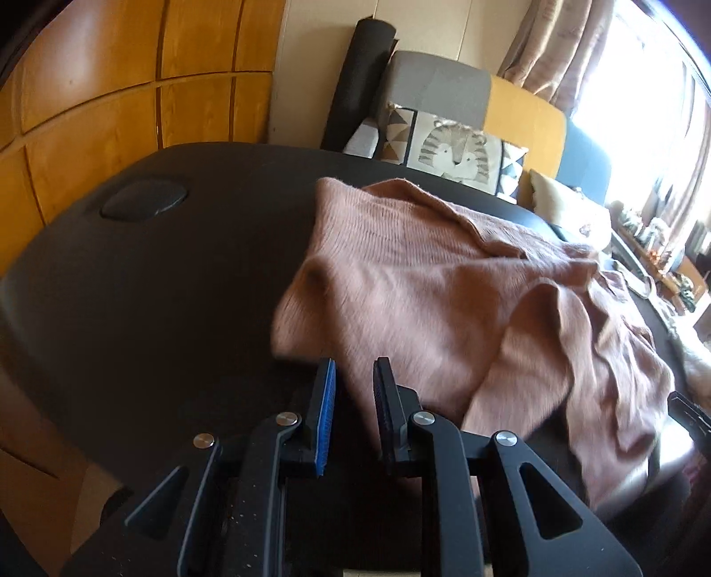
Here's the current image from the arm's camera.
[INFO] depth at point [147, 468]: 9 centimetres
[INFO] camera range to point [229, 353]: 15 centimetres
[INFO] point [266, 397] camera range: 13 centimetres
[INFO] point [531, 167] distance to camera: 78 centimetres
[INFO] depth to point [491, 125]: 74 centimetres
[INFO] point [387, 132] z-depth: 76 centimetres
